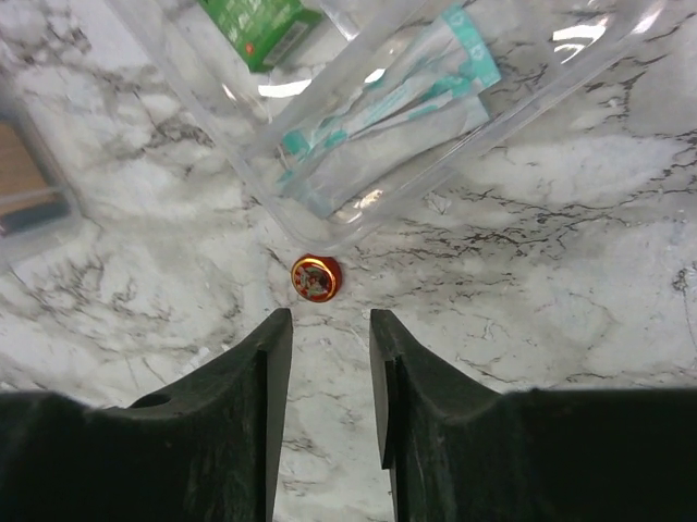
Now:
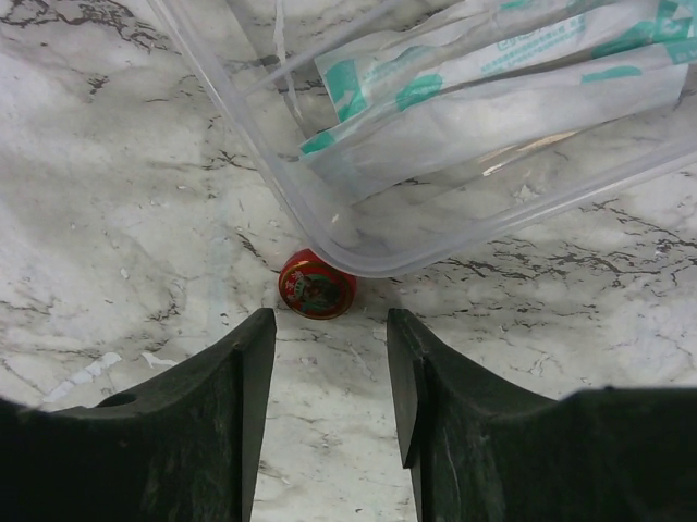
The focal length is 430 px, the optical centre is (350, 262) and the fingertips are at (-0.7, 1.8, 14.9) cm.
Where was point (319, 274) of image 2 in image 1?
[313, 267]
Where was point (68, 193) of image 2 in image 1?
[176, 235]
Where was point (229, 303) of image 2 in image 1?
[268, 300]
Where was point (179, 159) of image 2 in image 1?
[230, 205]
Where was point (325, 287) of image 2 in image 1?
[318, 276]
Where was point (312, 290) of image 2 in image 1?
[311, 280]
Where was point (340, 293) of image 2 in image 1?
[328, 279]
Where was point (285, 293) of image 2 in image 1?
[296, 284]
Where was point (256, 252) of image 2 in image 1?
[279, 260]
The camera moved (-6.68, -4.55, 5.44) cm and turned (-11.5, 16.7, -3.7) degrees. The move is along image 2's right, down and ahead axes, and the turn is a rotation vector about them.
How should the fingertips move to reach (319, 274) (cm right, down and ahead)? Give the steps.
In image 1: (313, 267)
Lens distortion: small
Corrected for the turn = (313, 267) rotated by (11.5, -16.7, 3.7) degrees = (180, 169)
Shift in x = 180 − 319 = -139 px
Pixels from centre = 180 − 350 = -170 px
Depth = (focal length × move right − pixels from centre × move ahead) ÷ shift = (430 × (-6.68) − (-170) × 5.44) ÷ (-139) = (-2872.4 − (-924.8)) ÷ (-139) = -1947.6 ÷ (-139) = 14.0 cm
Right of the camera = (x − centre x) × depth ÷ focal length = (319 − 350) × 14.0 ÷ 430 = -1.0 cm
Down from the camera = (y − centre y) × depth ÷ focal length = (274 − 262) × 14.0 ÷ 430 = 0.4 cm
Offset = (right, down, depth) − fingertips = (-1.0, 0.4, 14.0) − (-0.7, 1.8, 14.9) = (-0.3, -1.4, -0.9) cm
Between the fingers? maybe
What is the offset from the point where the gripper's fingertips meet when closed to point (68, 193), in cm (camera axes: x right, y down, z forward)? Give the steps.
In image 1: (176, 235)
Lens distortion: small
Corrected for the turn = (176, 235) rotated by (11.5, -16.7, 3.7) degrees = (-1, 113)
Shift in y = 113 − 193 = -80 px
Pixels from centre = 113 − 262 = -149 px
Depth = (focal length × move down − pixels from centre × move ahead) ÷ shift = (430 × (-4.55) − (-149) × 5.44) ÷ (-80) = (-1956.5 − (-810.56)) ÷ (-80) = -1145.94 ÷ (-80) = 14.3 cm
Right of the camera ≈ -9.5 cm
Down from the camera ≈ -2.4 cm
Offset = (right, down, depth) − fingertips = (-9.5, -2.4, 14.3) − (-0.7, 1.8, 14.9) = (-8.8, -4.2, -0.6) cm
Between the fingers? no
